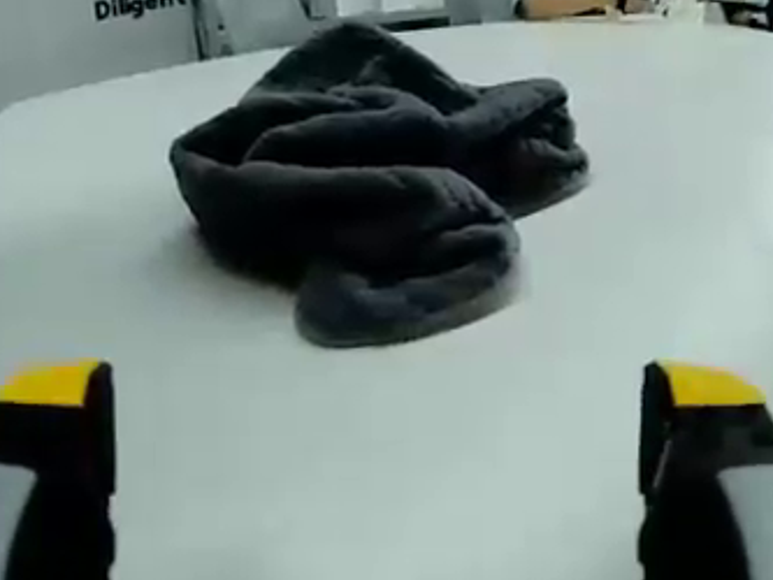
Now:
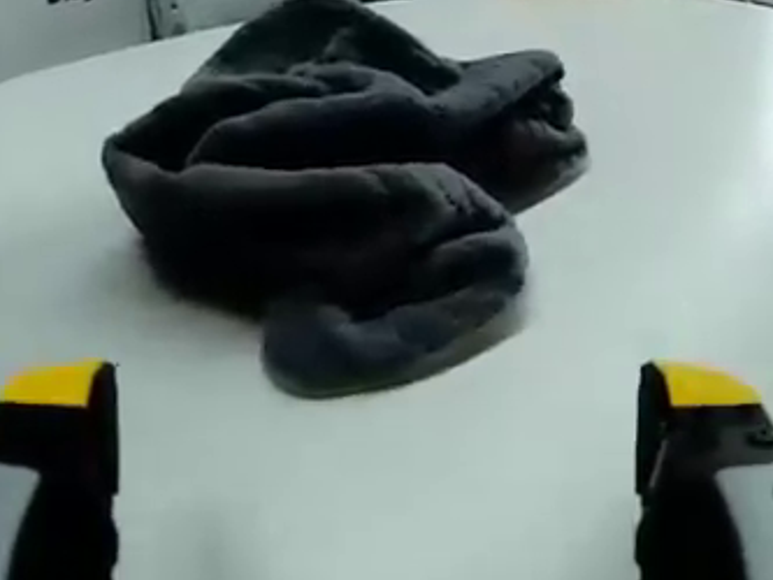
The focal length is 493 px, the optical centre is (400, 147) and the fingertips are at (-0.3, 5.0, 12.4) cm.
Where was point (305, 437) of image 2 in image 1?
[325, 386]
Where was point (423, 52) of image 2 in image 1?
[443, 77]
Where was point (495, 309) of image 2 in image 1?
[486, 285]
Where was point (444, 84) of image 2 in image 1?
[461, 106]
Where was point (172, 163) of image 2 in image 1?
[231, 160]
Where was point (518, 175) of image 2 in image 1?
[521, 185]
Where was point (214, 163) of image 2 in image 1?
[265, 161]
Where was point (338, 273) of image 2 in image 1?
[361, 250]
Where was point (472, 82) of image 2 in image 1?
[485, 104]
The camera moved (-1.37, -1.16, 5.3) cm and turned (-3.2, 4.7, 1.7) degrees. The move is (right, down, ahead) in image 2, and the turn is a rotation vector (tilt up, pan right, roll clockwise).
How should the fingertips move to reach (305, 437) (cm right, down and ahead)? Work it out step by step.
Match in image 1: (325, 386)
Lens distortion: too large to triangulate
Estimated depth ≈ 15.0 cm
Right of the camera ≈ -3.4 cm
Down from the camera ≈ 10.2 cm
Offset = (right, down, depth) − fingertips = (-3.4, 10.2, 15.0) − (-0.3, 5.0, 12.4) = (-3.1, 5.2, 2.6) cm
Would the fingertips close on that exact spot? no
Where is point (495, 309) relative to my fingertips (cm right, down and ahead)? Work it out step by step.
Match in image 1: (486, 285)
Lens distortion: small
Without the rotation = (486, 285) rotated by (3.2, -4.7, -1.7) degrees = (447, 252)
Disparity in y = 252 − 309 = -57 px
Pixels from centre = 252 − 147 = 105 px
Depth = (focal length × move down − pixels from centre × move ahead) / disparity = (493 × (-1.16) − 105 × 5.3) / (-57) = (-571.88 − 556.5) / (-57) = -1128.38 / (-57) = 19.8 cm
Right of the camera ≈ 4.0 cm
Down from the camera ≈ 6.9 cm
Offset = (right, down, depth) − fingertips = (4.0, 6.9, 19.8) − (-0.3, 5.0, 12.4) = (4.3, 1.9, 7.4) cm
Would the fingertips close on that exact spot? no
